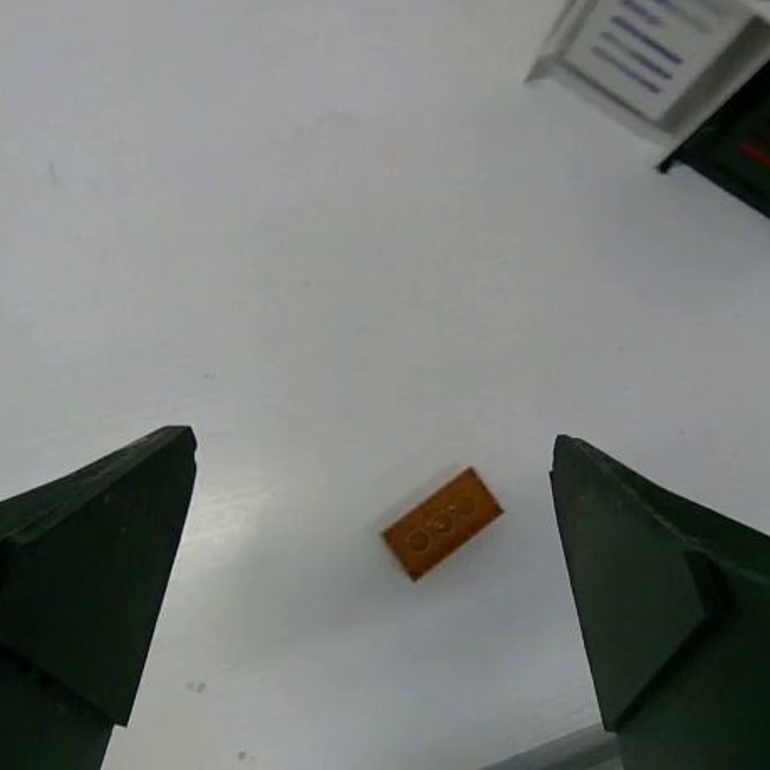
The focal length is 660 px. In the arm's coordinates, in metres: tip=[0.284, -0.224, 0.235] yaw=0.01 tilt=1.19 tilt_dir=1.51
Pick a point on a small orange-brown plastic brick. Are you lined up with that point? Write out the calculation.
Small orange-brown plastic brick: at (445, 524)
Where the gripper would land if it went straight down: (312, 521)
Offset right in the image ≈ 0.072 m
Offset up in the image ≈ -0.001 m
Image right, in the arm's axes = (cos(yaw), sin(yaw)) = (cos(0.01), sin(0.01)) = (1.000, 0.010)
Image up, in the arm's axes = (-sin(yaw), cos(yaw)) = (-0.010, 1.000)
Move = offset right * image right + offset up * image up = 0.072 * (1.000, 0.010) + (-0.001) * (-0.010, 1.000) = (0.072, 0.000) m
New position = tip + move = (0.284, -0.224) + (0.072, 0.000) = (0.356, -0.224) m
Distance to move = sqrt(0.072^2 + 0.000^2) = 0.072 m
Lined up (within 0.02 m)? 0.072 >= 0.02, so no
